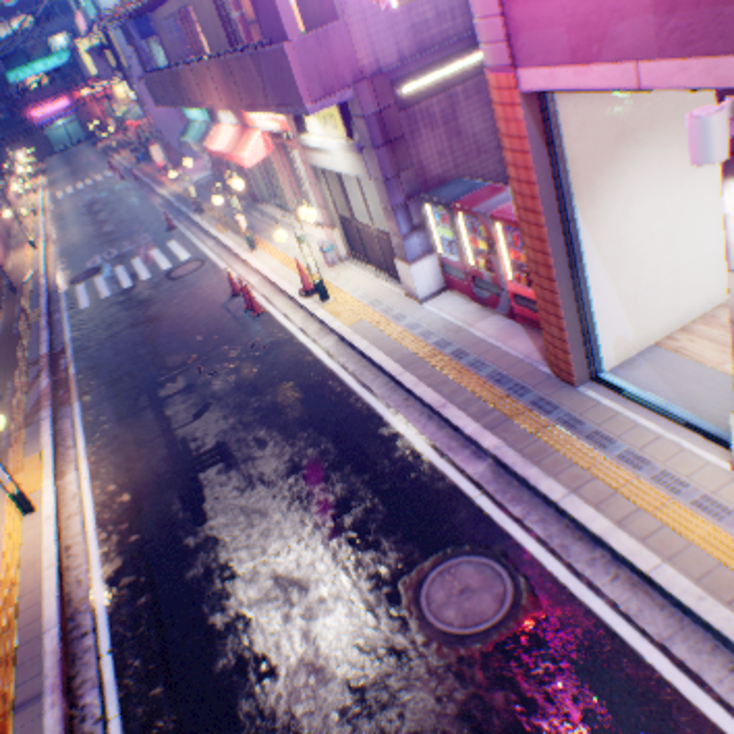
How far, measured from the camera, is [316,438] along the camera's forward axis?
11.1 metres

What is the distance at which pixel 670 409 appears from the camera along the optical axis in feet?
28.8

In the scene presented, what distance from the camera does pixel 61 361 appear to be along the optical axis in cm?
1794

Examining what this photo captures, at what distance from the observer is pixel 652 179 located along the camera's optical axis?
9054 mm

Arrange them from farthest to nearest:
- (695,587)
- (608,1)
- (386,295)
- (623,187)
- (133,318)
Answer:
(133,318) > (386,295) > (623,187) > (695,587) > (608,1)

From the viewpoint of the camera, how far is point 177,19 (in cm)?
2370

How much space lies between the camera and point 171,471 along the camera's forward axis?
1164 cm

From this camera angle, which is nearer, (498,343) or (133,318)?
(498,343)

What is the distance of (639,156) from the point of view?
883 centimetres

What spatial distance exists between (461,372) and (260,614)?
5.00m

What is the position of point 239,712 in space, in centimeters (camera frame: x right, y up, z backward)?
(-142, -377, -724)

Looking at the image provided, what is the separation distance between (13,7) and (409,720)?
8839 cm

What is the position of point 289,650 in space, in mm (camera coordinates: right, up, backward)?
(-932, -3284, -7735)

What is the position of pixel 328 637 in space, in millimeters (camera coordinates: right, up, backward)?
(-473, -3123, -7724)

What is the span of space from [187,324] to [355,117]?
7.77 m

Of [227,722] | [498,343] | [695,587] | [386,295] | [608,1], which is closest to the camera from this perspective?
[608,1]

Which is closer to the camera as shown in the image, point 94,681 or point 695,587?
point 695,587

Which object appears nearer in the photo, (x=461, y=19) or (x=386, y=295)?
(x=461, y=19)

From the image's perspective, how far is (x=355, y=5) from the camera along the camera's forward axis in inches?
438

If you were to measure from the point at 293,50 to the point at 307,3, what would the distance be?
2175 mm

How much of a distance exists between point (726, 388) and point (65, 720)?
9.10m

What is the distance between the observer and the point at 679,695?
6.14m

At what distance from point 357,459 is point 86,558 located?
15.0ft
